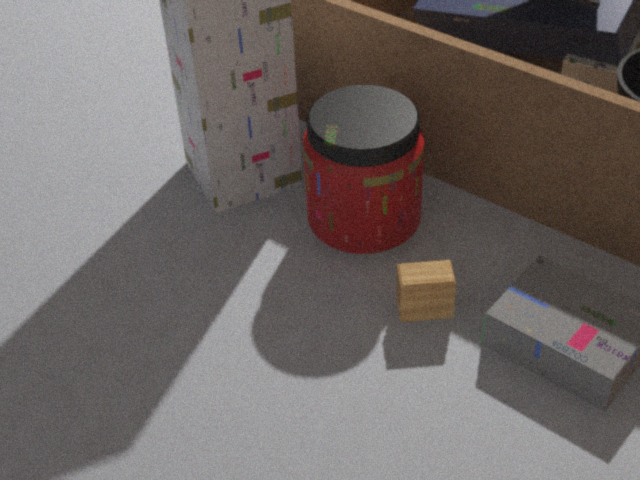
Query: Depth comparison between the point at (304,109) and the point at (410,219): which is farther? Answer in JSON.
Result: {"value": "point at (304,109)"}
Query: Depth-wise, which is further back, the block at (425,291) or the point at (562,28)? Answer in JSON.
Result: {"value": "point at (562,28)"}
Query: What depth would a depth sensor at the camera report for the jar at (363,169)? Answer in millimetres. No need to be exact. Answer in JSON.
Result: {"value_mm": 646}
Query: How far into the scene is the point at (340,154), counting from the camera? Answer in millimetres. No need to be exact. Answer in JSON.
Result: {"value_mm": 641}
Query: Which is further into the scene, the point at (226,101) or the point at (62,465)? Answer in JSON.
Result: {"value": "point at (226,101)"}
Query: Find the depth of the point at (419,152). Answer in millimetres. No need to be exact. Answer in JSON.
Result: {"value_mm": 662}
